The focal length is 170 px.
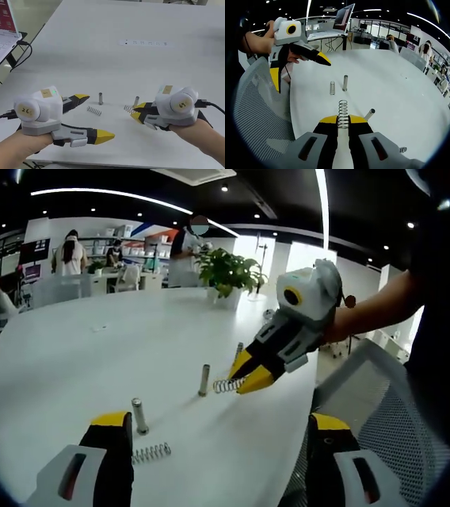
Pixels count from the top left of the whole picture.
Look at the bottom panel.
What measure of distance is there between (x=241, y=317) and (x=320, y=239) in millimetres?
5145

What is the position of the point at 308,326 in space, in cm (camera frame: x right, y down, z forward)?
(10.9, -1.5, 20.2)

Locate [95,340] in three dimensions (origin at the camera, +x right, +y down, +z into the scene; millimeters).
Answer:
(-352, 7, 357)

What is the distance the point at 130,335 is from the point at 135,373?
0.19 m

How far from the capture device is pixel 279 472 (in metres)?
0.15

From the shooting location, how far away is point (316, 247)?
405.5cm

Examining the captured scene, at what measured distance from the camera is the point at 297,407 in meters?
0.27

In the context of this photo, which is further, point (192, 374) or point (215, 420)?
point (192, 374)

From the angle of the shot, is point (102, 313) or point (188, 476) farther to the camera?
point (102, 313)

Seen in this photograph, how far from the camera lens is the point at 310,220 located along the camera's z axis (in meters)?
3.47

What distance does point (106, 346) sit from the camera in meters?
0.34

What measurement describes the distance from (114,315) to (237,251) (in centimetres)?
578.1

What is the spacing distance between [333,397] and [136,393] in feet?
1.23

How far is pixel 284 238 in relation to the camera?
4.55 meters

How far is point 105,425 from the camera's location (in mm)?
67

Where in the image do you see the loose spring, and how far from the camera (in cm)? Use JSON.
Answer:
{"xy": [151, 452], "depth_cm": 15.1}

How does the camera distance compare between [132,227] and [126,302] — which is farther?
[132,227]

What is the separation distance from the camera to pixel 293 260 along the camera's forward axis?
4.55m
